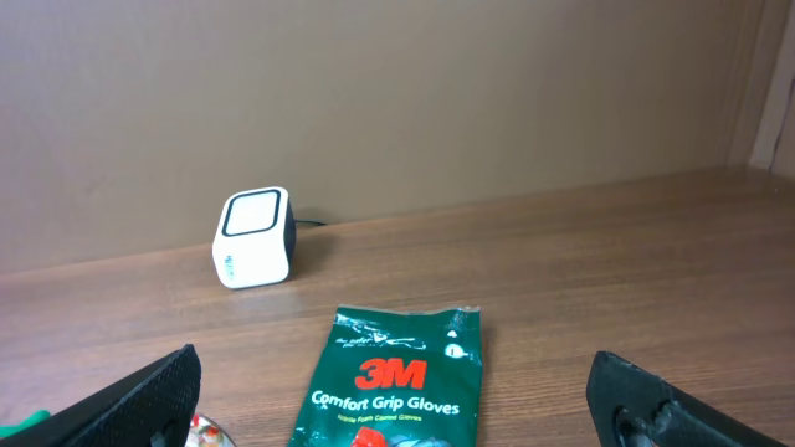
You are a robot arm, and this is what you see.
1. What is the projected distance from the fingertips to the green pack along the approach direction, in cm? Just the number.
14.5
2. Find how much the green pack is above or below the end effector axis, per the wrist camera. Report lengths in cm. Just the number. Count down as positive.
+16.9
